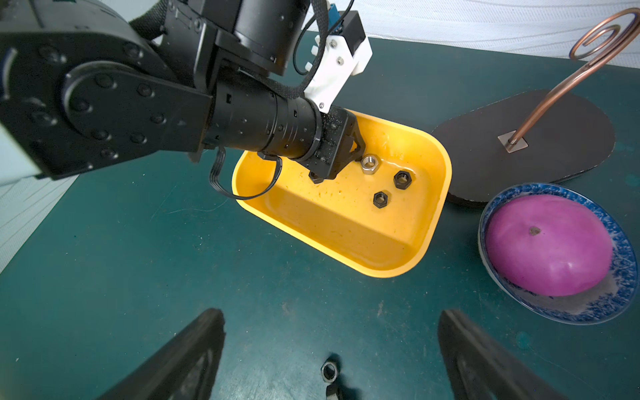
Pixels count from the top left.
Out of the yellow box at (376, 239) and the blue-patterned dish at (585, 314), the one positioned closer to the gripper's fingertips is the yellow box.
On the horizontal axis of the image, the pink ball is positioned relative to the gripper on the right.
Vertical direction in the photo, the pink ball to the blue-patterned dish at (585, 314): down.
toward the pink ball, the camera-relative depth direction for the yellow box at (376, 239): closer
